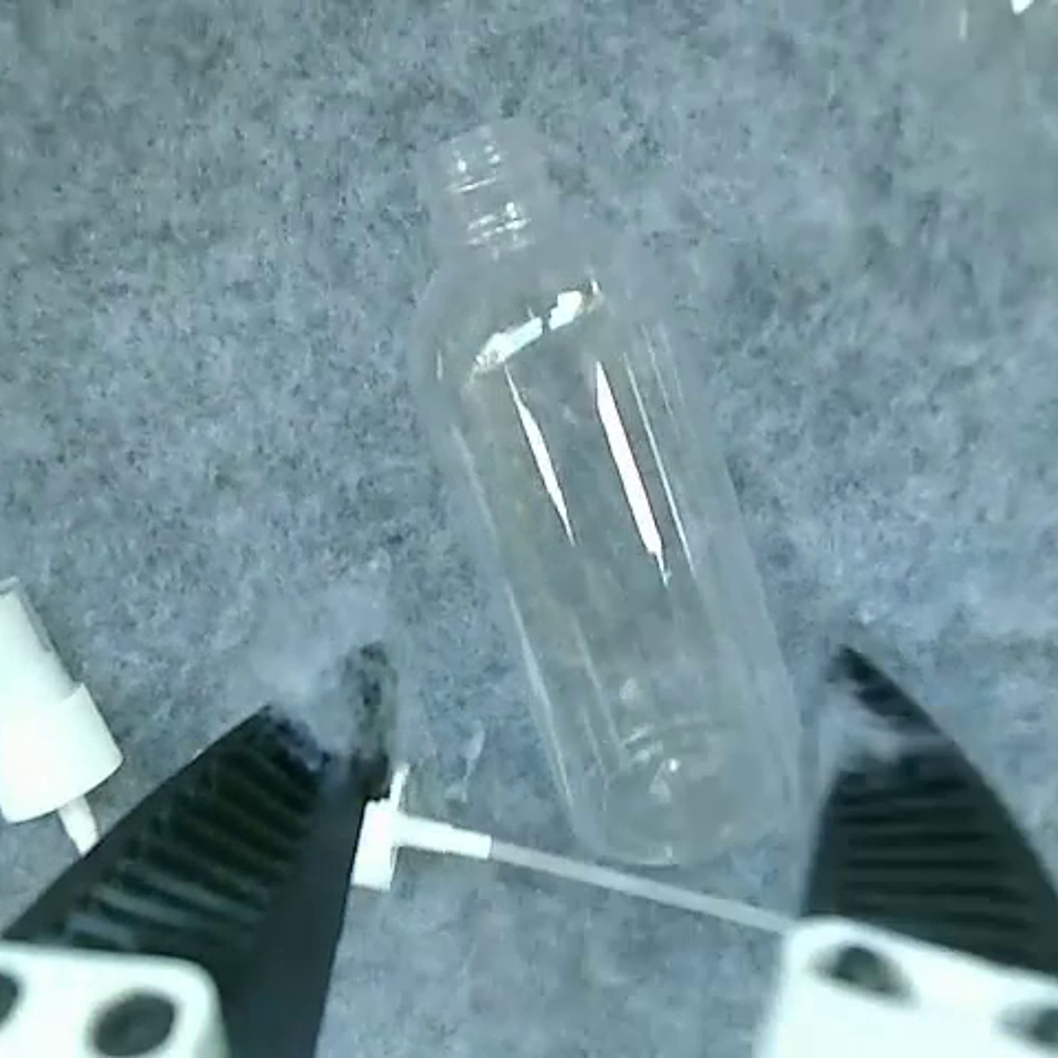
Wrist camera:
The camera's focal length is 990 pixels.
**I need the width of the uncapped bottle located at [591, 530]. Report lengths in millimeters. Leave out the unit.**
44

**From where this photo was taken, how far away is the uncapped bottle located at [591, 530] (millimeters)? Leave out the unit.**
177

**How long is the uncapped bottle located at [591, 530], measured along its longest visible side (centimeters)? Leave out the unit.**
14

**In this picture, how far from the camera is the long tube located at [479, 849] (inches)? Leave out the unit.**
8

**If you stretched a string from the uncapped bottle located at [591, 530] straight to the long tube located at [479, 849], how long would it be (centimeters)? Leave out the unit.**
7

